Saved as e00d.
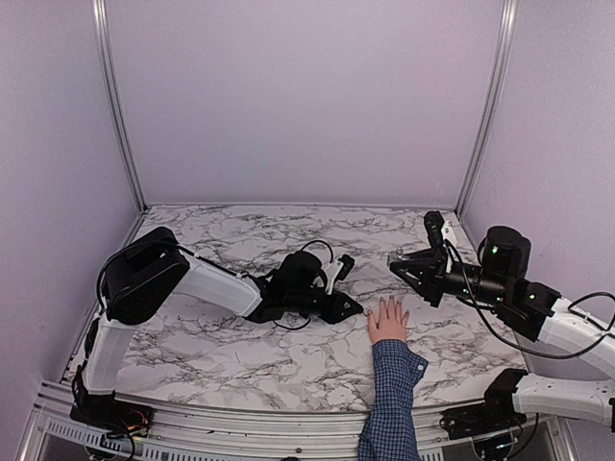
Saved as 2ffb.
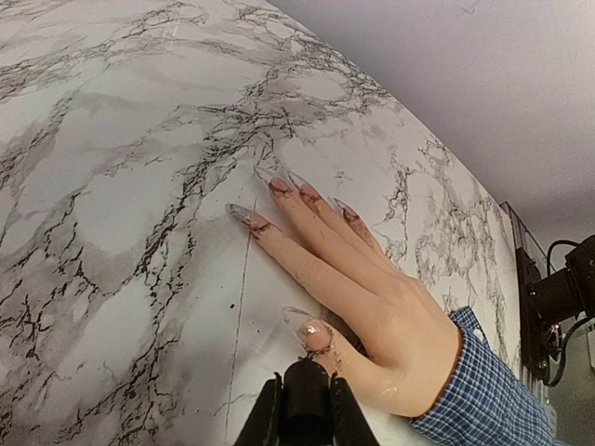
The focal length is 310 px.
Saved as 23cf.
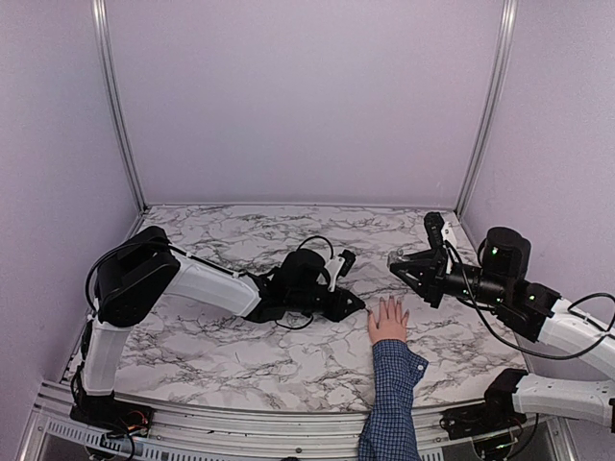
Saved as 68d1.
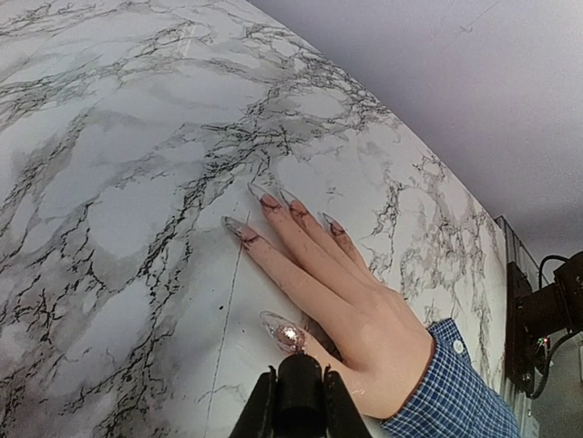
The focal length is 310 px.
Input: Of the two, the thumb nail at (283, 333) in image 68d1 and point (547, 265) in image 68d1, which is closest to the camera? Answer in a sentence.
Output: Of the thumb nail at (283, 333) in image 68d1 and point (547, 265) in image 68d1, the camera is closer to the thumb nail at (283, 333) in image 68d1.
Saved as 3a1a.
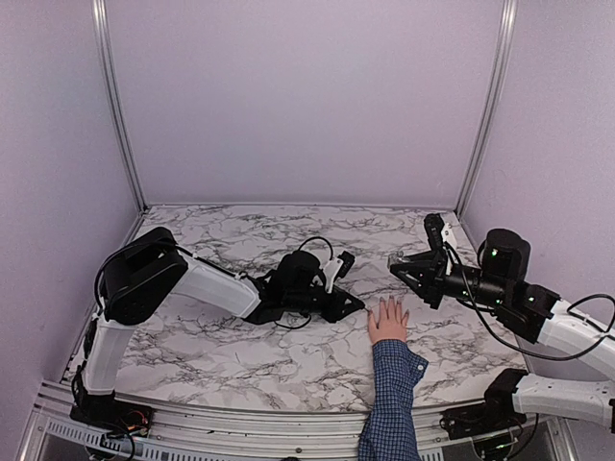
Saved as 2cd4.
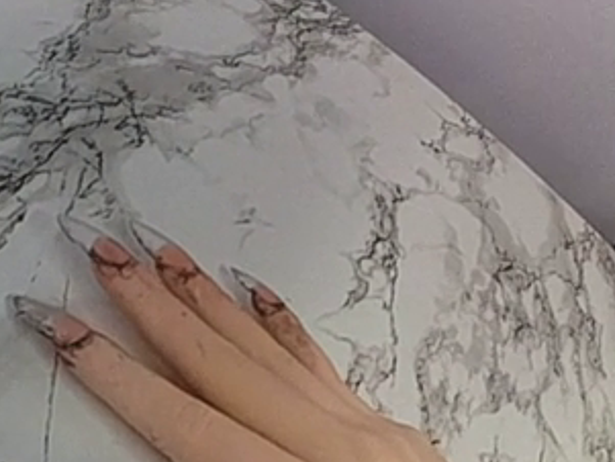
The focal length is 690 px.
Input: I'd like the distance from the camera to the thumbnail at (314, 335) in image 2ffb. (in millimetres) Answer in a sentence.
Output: The camera is separated from the thumbnail at (314, 335) in image 2ffb by 123 millimeters.
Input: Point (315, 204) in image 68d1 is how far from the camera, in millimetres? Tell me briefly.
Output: Point (315, 204) in image 68d1 sits 236 millimeters from the camera.
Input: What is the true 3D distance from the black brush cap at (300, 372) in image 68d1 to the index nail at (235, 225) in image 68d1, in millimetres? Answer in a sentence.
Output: The vector from the black brush cap at (300, 372) in image 68d1 to the index nail at (235, 225) in image 68d1 has a length of 114 millimeters.
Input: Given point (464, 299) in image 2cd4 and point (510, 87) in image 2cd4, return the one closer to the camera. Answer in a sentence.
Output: Looking at point (464, 299) in image 2cd4 and point (510, 87) in image 2cd4, the camera sits closer to point (464, 299) in image 2cd4.
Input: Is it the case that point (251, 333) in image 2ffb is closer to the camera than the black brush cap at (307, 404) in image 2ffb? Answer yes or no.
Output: No.
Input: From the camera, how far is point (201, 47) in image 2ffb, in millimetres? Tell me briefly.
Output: The camera depth at point (201, 47) in image 2ffb is 241 millimeters.
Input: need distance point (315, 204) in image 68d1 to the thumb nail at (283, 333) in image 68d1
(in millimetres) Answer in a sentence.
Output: The actual distance between point (315, 204) in image 68d1 and the thumb nail at (283, 333) in image 68d1 is close to 120 millimeters.
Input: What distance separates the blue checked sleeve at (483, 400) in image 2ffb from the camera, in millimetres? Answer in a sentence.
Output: The camera depth at the blue checked sleeve at (483, 400) in image 2ffb is 138 millimeters.
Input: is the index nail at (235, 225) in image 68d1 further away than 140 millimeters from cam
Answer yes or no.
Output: Yes.
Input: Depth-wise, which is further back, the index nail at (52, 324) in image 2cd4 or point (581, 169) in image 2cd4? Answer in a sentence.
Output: Between the index nail at (52, 324) in image 2cd4 and point (581, 169) in image 2cd4, the more distant from the lens is point (581, 169) in image 2cd4.
